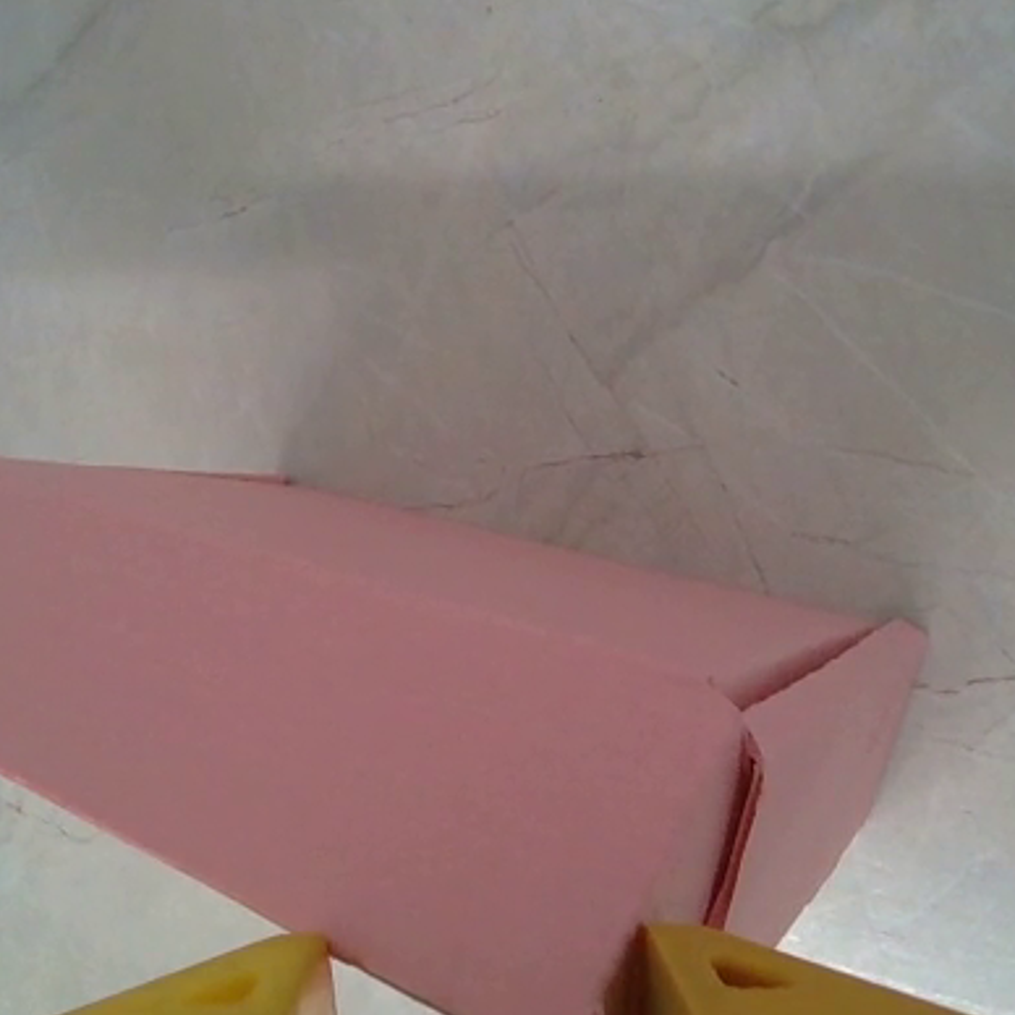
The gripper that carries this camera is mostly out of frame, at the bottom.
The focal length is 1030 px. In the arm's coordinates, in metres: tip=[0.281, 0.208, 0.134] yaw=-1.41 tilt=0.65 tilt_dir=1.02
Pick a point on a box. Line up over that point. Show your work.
Box: pixel (323, 728)
Where the gripper would land: (483, 987)
Offset right in the image ≈ -0.021 m
Offset up in the image ≈ 0.022 m
Image right, in the arm's axes = (cos(yaw), sin(yaw)) = (cos(-1.41), sin(-1.41)) = (0.160, -0.987)
Image up, in the arm's axes = (-sin(yaw), cos(yaw)) = (0.987, 0.160)
Move = offset right · image right + offset up · image up = -0.021 · (0.160, -0.987) + 0.022 · (0.987, 0.160) = (0.018, 0.024) m
Target = tip + move = (0.281, 0.208) + (0.018, 0.024) = (0.299, 0.232) m
Length of the move = √(0.018² + 0.024²) = 0.030 m
Lined up before moving (within 0.02 m)? 0.030 ≥ 0.02, so no
